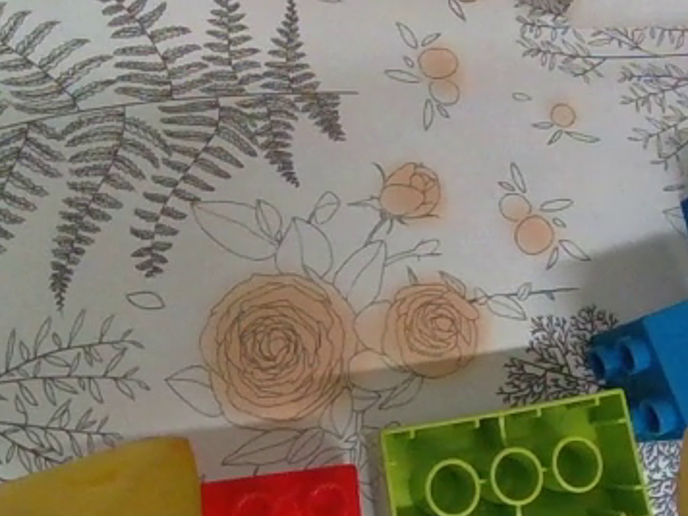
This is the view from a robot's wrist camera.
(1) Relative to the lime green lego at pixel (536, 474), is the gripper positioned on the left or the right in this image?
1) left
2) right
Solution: 1) left
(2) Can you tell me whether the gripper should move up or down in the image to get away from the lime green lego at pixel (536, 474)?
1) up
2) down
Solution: 1) up
